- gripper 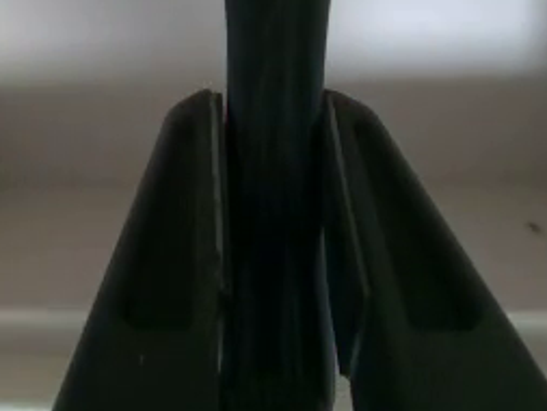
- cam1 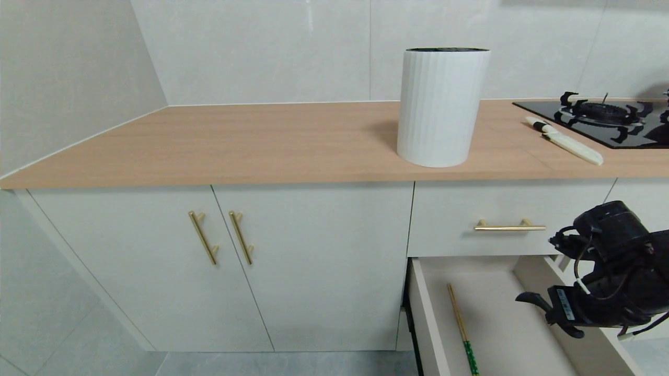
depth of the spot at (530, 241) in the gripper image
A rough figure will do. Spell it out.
Thirty-three centimetres.

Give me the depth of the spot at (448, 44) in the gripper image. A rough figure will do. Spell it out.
Thirty-eight centimetres.

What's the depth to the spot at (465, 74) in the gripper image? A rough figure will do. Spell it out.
Thirty-nine centimetres.

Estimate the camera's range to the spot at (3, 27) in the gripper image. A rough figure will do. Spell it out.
Thirty-seven centimetres.

